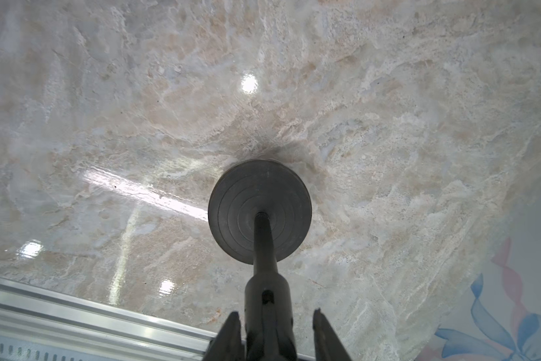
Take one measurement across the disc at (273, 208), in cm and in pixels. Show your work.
Actual span ≈ 10.8 cm
Opposite edges: (208, 217), (310, 204)
Apparent span = √((310 - 208)² + (217 - 204)²) = 103 px
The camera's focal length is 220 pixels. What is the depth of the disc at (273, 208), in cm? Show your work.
Depth = focal length × actual span / apparent span = 220 × 10.8 / 103 = 23.1 cm
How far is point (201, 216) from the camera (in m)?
0.278
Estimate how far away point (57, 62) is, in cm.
21.5
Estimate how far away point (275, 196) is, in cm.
23.4
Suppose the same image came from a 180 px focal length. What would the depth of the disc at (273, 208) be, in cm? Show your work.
Depth = focal length × actual span / apparent span = 180 × 10.8 / 103 = 18.9 cm
